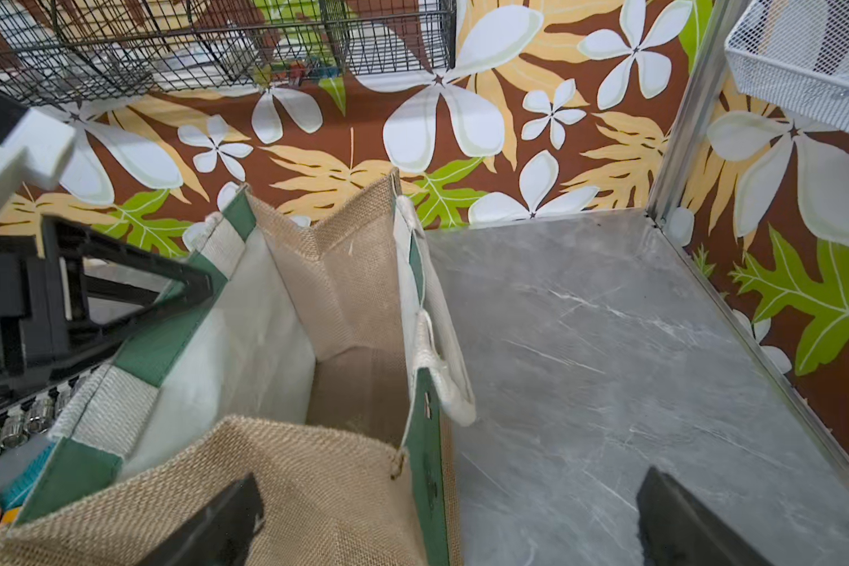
Question: does the bag seen at (x=308, y=363) fall within 19 inches of gripper tips
Answer: yes

